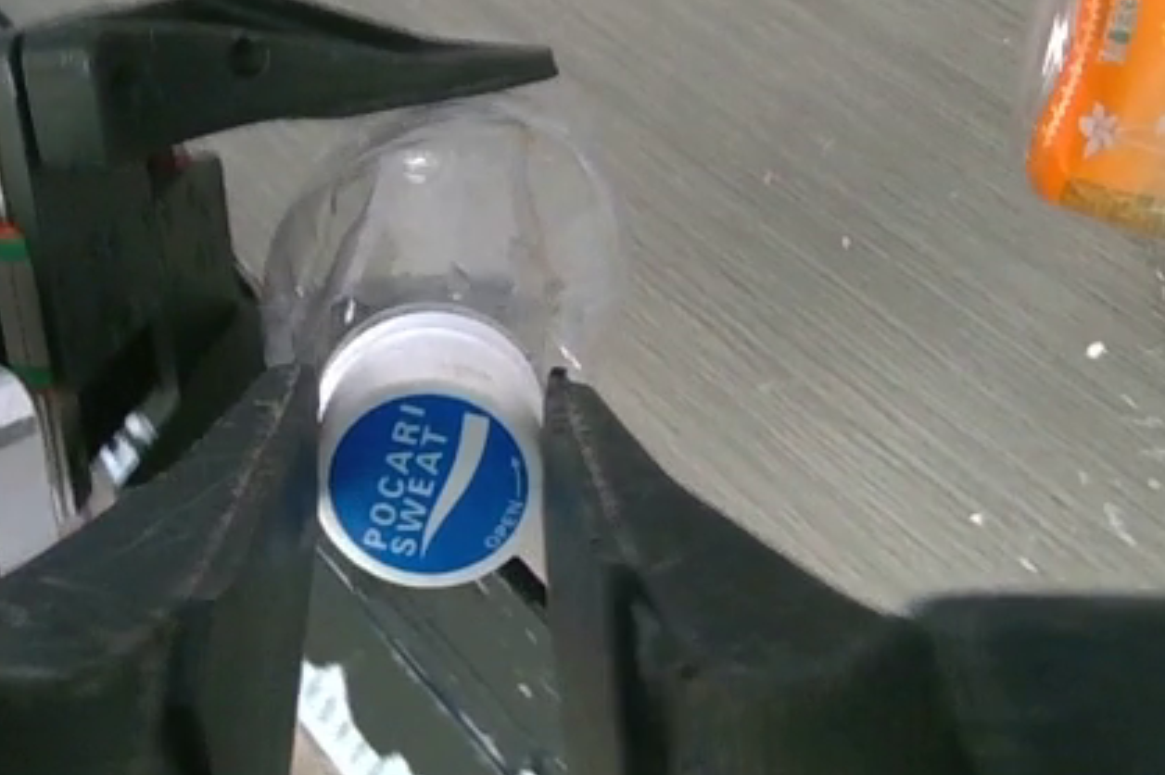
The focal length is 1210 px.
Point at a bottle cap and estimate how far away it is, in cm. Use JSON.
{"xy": [426, 387], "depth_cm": 14.3}
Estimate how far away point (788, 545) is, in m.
0.40
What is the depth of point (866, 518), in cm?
38.9
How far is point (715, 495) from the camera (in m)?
0.42
